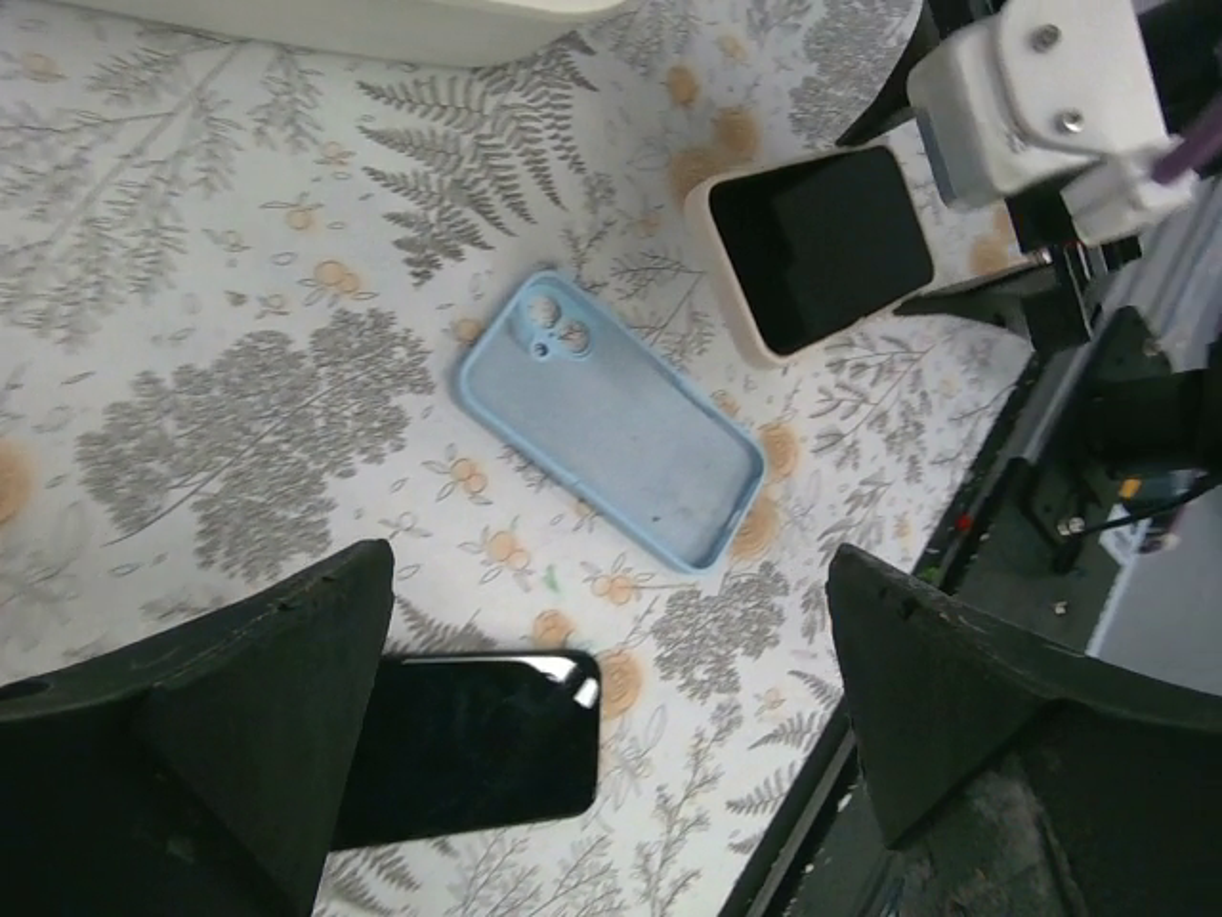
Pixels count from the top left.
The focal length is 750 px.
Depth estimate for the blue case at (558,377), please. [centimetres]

about 33.8 cm

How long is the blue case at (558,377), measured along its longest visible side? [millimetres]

about 153 mm

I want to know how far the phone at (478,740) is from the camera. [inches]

about 11.9 in

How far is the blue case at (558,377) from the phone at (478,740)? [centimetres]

about 15.9 cm

